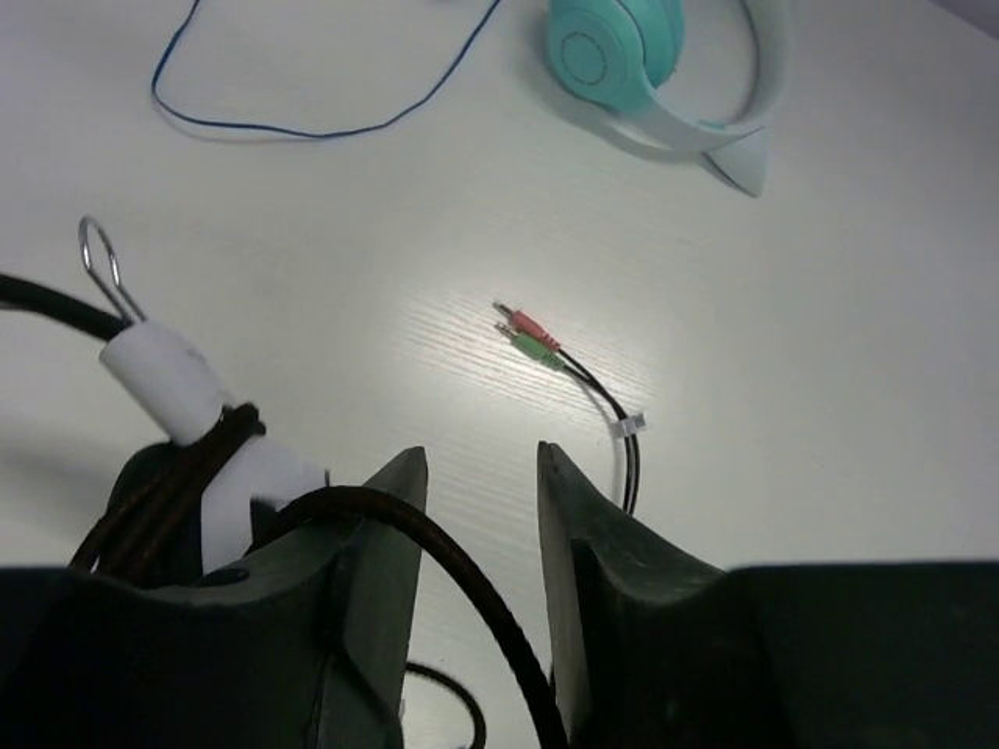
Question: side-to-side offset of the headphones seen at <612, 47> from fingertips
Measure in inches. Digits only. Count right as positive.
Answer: 2.8

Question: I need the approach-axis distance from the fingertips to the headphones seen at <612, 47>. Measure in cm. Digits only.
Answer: 29.6

